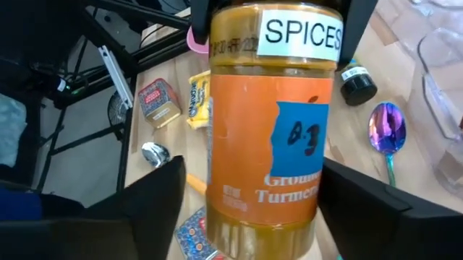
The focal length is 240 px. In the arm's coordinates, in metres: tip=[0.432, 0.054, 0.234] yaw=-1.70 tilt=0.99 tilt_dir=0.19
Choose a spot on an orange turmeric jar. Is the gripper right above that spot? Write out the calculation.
Orange turmeric jar: pixel (271, 130)
Spot straight below the gripper: (253, 168)
Gap right in the picture ≈ 0.019 m
Gap up in the picture ≈ -0.004 m
Picture right, in the arm's axes = (cos(yaw), sin(yaw)) = (cos(-1.70), sin(-1.70)) = (-0.129, -0.992)
Picture up, in the arm's axes = (-sin(yaw), cos(yaw)) = (0.992, -0.129)
Move = gap right × picture right + gap up × picture up = 0.019 × (-0.129, -0.992) + (-0.004) × (0.992, -0.129) = (-0.006, -0.018) m
New position = tip + move = (0.432, 0.054) + (-0.006, -0.018) = (0.426, 0.036) m
Distance to move = √((-0.006)² + (-0.018)²) = 0.019 m
Lined up (within 0.02 m)? 0.019 < 0.02, so yes
